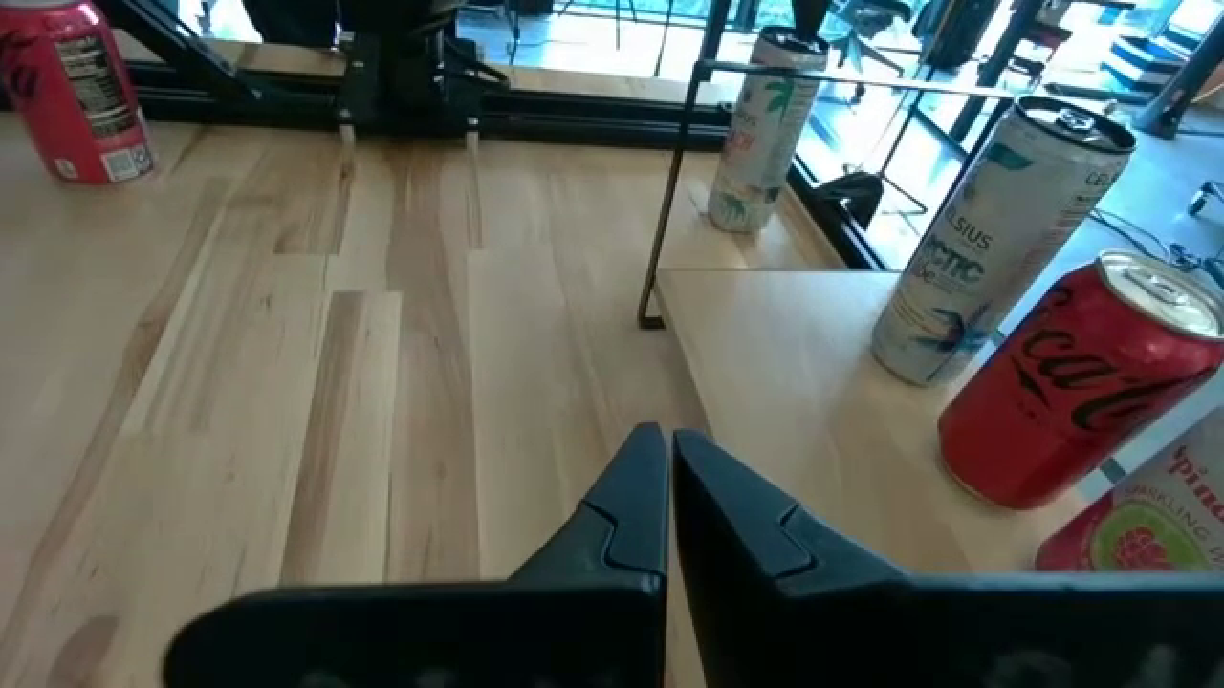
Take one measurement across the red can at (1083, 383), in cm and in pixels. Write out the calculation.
Actual size ≈ 6.3 cm
Edges: (1030, 314), (1125, 436)
Size in pixels = √((1125 - 1030)² + (436 - 314)²) = 155 px
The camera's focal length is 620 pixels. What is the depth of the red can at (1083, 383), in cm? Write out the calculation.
Depth = focal length · actual size / size in pixels = 620 · 6.3 / 155 = 25.2 cm
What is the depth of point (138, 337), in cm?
35.6
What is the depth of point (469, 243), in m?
0.473
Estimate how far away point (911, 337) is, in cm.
35.3
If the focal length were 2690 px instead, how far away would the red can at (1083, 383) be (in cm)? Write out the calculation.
Depth = focal length · actual size / size in pixels = 2690 · 6.3 / 155 = 109.3 cm
